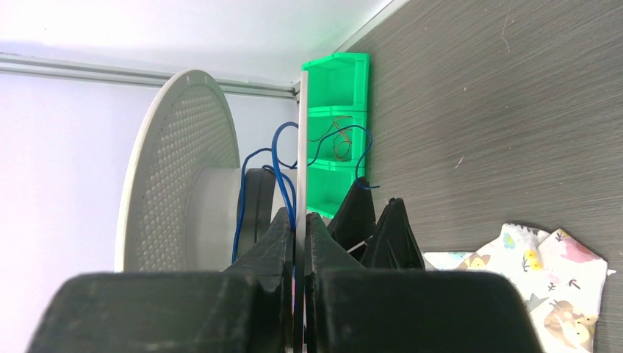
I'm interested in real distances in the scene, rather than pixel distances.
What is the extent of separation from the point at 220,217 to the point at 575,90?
48.3 centimetres

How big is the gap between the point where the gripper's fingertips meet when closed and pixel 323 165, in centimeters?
59.0

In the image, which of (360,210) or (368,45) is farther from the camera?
(368,45)

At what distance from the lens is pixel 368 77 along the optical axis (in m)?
0.68

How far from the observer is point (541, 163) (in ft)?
1.47

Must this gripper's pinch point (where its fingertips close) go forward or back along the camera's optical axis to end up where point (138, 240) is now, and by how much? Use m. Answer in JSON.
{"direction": "back", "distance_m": 0.025}

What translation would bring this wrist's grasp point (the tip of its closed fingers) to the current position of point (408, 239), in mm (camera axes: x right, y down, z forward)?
(93, 34, 133)

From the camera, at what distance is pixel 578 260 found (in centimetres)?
39.9

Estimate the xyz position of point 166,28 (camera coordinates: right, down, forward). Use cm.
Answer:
(-28.6, -30.8, 63.9)

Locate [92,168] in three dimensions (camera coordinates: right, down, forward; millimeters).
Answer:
(-476, -27, 699)

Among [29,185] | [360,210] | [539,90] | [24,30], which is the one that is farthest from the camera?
[29,185]

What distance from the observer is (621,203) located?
38.2 centimetres

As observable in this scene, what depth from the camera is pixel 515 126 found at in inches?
18.59

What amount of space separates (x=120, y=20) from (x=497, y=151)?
70.9 centimetres

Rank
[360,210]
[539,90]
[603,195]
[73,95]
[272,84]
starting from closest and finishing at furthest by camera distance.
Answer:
[360,210]
[603,195]
[539,90]
[73,95]
[272,84]

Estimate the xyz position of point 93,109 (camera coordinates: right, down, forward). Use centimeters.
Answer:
(-48.9, -16.1, 71.9)

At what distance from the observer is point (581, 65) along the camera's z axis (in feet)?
1.33

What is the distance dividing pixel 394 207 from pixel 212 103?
0.16m

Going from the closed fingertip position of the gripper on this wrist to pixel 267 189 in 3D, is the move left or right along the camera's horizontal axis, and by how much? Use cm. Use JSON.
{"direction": "left", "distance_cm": 2.0}

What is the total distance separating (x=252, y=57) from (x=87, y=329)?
2.750 feet

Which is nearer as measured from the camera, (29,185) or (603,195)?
(603,195)

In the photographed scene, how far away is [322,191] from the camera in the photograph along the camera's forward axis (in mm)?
841

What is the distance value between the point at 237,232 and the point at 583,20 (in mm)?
506

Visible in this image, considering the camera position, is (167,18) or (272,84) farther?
(272,84)

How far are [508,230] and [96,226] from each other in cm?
78.7

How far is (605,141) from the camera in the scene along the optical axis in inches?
15.37

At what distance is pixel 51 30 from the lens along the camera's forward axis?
599mm
